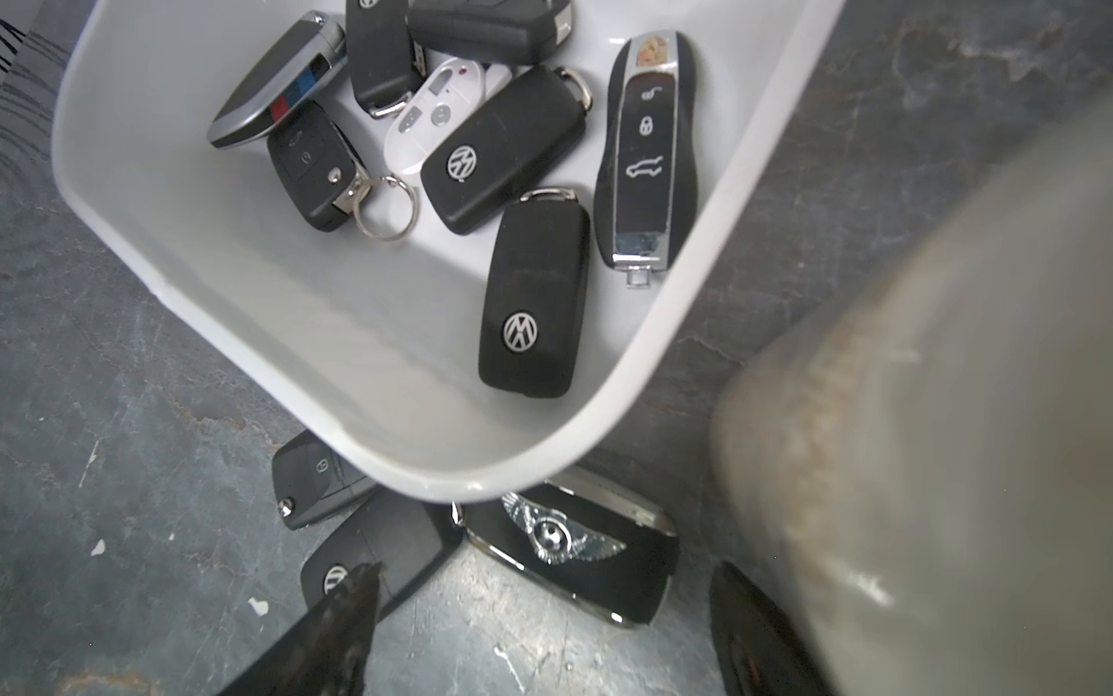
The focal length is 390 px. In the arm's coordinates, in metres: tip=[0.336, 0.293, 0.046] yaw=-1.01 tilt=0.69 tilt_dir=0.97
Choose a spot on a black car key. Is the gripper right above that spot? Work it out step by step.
Black car key: at (527, 126)
Going straight down, the gripper lands at: (570, 541)
Gap right in the image ≈ -0.016 m
Gap up in the image ≈ 0.131 m
Image right, in the arm's axes = (cos(yaw), sin(yaw)) = (cos(-1.01), sin(-1.01)) = (0.532, -0.847)
Image up, in the arm's axes = (-sin(yaw), cos(yaw)) = (0.847, 0.532)
Move = gap right × image right + gap up × image up = -0.016 × (0.532, -0.847) + 0.131 × (0.847, 0.532) = (0.102, 0.083) m
Target = tip + move = (0.336, 0.293) + (0.102, 0.083) = (0.438, 0.376) m
Distance to move = √(0.102² + 0.083²) = 0.132 m
Lined up (within 0.02 m)? 0.132 ≥ 0.02, so no
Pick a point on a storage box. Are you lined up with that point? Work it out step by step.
Storage box: at (145, 175)
Going straight down, the gripper lands at: (570, 541)
Gap right in the image ≈ -0.176 m
Gap up in the image ≈ 0.125 m
Image right, in the arm's axes = (cos(yaw), sin(yaw)) = (cos(-1.01), sin(-1.01)) = (0.532, -0.847)
Image up, in the arm's axes = (-sin(yaw), cos(yaw)) = (0.847, 0.532)
Move = gap right × image right + gap up × image up = -0.176 × (0.532, -0.847) + 0.125 × (0.847, 0.532) = (0.012, 0.216) m
Target = tip + move = (0.336, 0.293) + (0.012, 0.216) = (0.348, 0.509) m
Distance to move = √(0.012² + 0.216²) = 0.216 m
Lined up (within 0.02 m)? 0.216 ≥ 0.02, so no
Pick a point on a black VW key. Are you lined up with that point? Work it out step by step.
Black VW key: at (539, 259)
Going straight down, the gripper lands at: (570, 541)
Gap right in the image ≈ -0.010 m
Gap up in the image ≈ 0.082 m
Image right, in the arm's axes = (cos(yaw), sin(yaw)) = (cos(-1.01), sin(-1.01)) = (0.532, -0.847)
Image up, in the arm's axes = (-sin(yaw), cos(yaw)) = (0.847, 0.532)
Move = gap right × image right + gap up × image up = -0.010 × (0.532, -0.847) + 0.082 × (0.847, 0.532) = (0.064, 0.052) m
Target = tip + move = (0.336, 0.293) + (0.064, 0.052) = (0.400, 0.345) m
Distance to move = √(0.064² + 0.052²) = 0.082 m
Lined up (within 0.02 m)? 0.082 ≥ 0.02, so no
